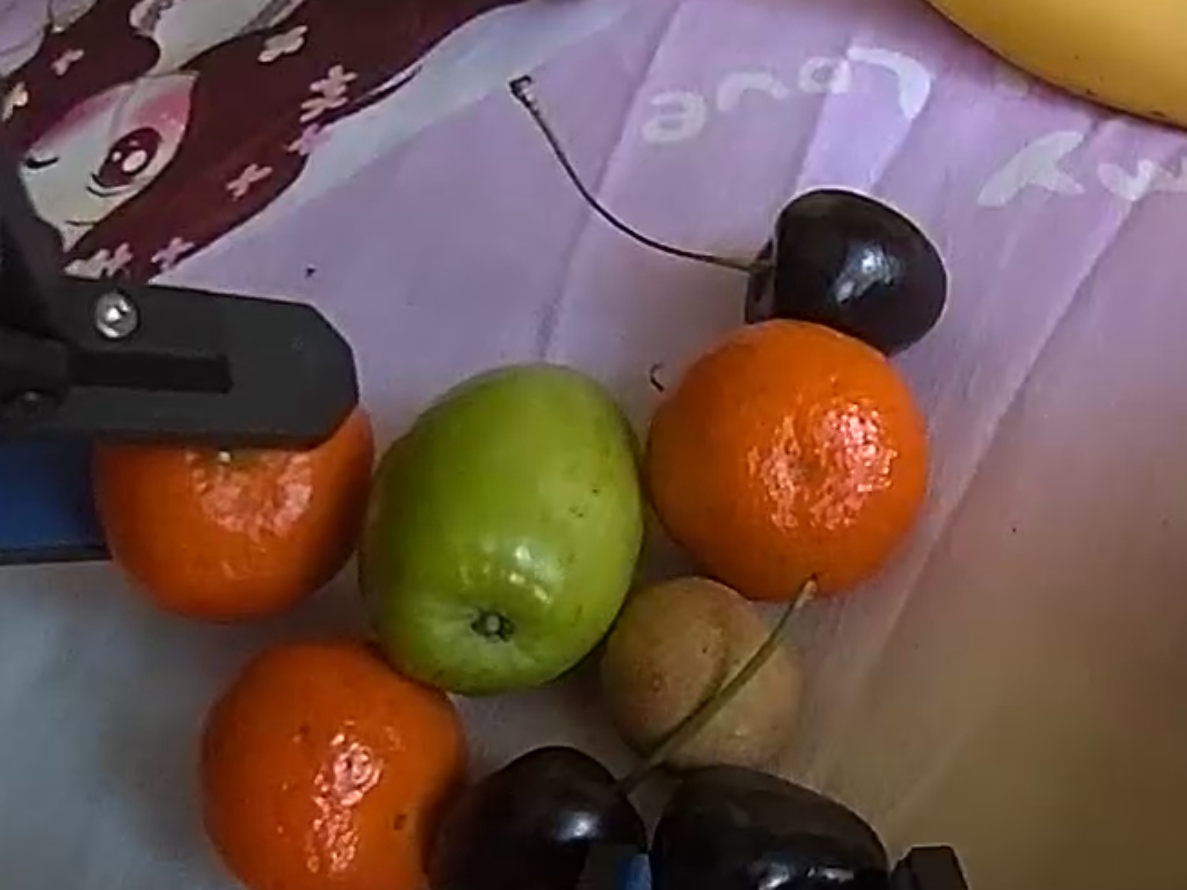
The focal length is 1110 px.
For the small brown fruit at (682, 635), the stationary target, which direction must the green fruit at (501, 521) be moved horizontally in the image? Right.
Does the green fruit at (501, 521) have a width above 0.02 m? Yes.
